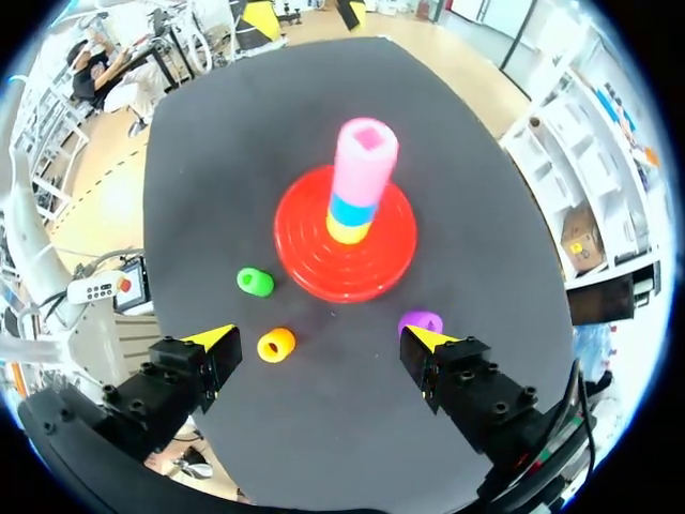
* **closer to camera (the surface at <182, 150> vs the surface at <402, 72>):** the surface at <182, 150>
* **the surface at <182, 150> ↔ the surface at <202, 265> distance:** 22.3 centimetres
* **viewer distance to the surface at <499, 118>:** 131.0 centimetres
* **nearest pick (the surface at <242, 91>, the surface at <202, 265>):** the surface at <202, 265>
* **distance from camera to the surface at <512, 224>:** 28.8 centimetres
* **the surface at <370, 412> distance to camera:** 22.3 centimetres
